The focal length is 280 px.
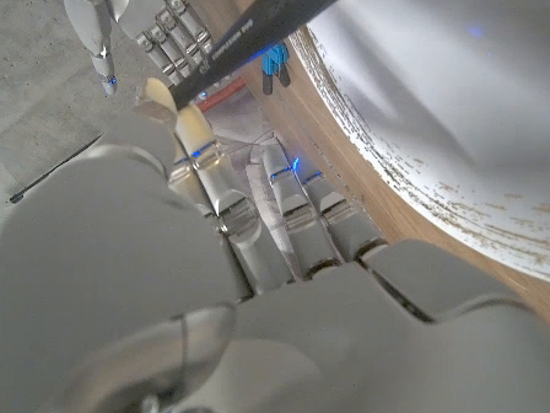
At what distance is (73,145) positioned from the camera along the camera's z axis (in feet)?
3.033

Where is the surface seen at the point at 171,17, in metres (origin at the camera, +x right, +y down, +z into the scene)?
(-0.128, -0.213, 0.345)

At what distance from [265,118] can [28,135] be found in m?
0.721

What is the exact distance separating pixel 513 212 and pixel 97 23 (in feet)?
1.306

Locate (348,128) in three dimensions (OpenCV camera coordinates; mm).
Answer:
(56, -54, 211)

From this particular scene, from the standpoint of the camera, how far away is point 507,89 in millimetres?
89

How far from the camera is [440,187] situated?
0.492ft

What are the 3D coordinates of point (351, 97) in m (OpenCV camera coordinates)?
(0.054, -0.069, 0.194)

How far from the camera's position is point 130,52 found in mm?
806

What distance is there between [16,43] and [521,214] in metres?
0.978

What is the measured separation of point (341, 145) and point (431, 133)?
0.541 feet

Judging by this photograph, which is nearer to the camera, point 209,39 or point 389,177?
point 389,177

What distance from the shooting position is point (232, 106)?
0.831 meters

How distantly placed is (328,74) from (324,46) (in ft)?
0.062

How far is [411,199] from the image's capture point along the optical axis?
172mm

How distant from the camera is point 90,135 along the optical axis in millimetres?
926

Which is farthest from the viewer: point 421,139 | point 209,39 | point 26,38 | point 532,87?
point 26,38

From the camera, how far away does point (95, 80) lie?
2.670 ft

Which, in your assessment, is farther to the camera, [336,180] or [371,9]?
[336,180]

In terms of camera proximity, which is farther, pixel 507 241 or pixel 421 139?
pixel 421 139

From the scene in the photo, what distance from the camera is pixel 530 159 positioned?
95 millimetres

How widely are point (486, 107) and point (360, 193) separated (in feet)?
0.788

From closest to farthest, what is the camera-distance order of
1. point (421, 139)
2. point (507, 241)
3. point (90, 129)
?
point (507, 241), point (421, 139), point (90, 129)
